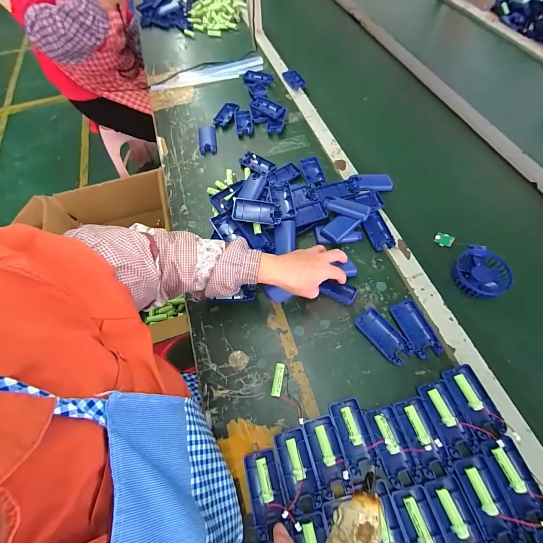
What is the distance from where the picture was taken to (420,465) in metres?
0.378

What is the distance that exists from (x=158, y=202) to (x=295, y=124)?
42.2 cm

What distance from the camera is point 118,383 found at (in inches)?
9.26

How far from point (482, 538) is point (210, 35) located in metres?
1.498

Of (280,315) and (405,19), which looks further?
(405,19)

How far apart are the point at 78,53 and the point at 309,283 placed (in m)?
1.007

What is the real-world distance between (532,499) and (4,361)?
0.575m

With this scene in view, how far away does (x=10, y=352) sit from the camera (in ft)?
0.580

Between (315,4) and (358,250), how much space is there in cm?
145.0

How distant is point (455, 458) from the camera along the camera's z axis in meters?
0.379

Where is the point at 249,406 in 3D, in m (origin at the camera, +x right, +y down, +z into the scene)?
(-0.034, 0.209, 0.440)

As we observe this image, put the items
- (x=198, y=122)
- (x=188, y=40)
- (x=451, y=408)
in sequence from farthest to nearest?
(x=188, y=40) → (x=198, y=122) → (x=451, y=408)

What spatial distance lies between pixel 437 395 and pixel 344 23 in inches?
57.93

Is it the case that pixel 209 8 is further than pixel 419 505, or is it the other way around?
pixel 209 8

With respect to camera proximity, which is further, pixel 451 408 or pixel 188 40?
pixel 188 40

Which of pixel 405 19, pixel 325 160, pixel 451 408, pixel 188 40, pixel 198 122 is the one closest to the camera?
pixel 451 408

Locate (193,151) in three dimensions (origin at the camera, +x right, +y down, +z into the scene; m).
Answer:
(-0.203, -0.314, 0.741)

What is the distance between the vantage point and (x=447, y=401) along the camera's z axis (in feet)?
1.354

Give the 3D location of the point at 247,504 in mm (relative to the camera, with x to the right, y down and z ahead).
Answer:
(-33, 314, 382)

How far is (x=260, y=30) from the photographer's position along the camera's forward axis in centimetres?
105.3

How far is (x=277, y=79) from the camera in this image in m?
0.889

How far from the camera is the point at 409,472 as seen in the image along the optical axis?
0.378m

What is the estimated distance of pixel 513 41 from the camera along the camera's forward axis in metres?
1.005
